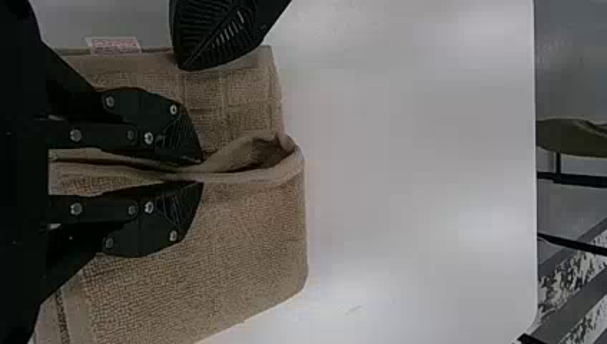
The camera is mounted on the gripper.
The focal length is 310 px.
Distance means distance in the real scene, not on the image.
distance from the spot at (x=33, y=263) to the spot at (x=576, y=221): 367.9cm.
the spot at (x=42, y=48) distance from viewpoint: 9.6cm.
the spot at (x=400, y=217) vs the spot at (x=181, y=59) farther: The spot at (x=400, y=217).
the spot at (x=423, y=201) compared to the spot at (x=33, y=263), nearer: The spot at (x=33, y=263).
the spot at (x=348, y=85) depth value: 31.2cm.
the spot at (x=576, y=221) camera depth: 276.7cm.
